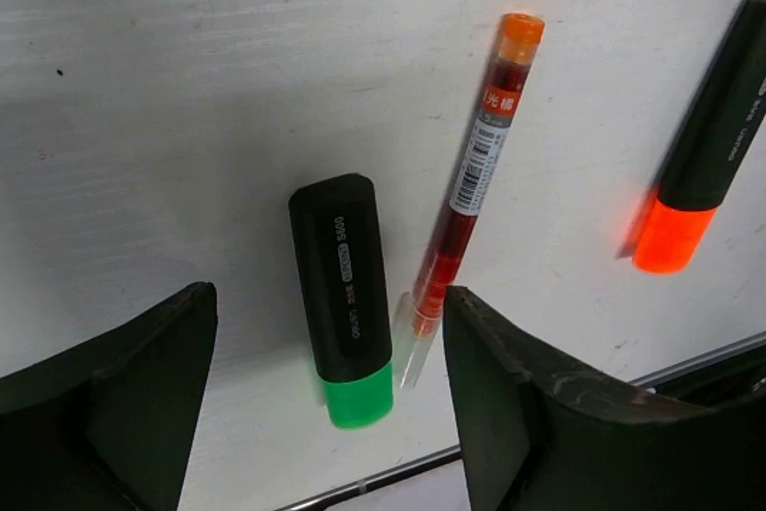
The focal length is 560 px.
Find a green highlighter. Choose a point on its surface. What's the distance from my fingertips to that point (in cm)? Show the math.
Where the fingertips would meet: at (327, 297), depth ~ 14.9 cm
Green highlighter: at (334, 213), depth ~ 15.0 cm
Ahead = object depth - fingertip depth = 15.0 - 14.9 = 0.1 cm
Right of the fingertips ~ 0.2 cm
Down from the fingertips ~ -2.2 cm
Distance = sqrt(ahead**2 + right**2 + down**2) = sqrt(0.1**2 + 0.2**2 + (-2.2)**2) = 2.2 cm
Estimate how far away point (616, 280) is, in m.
0.247
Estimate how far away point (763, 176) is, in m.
0.239
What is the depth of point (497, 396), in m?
0.094
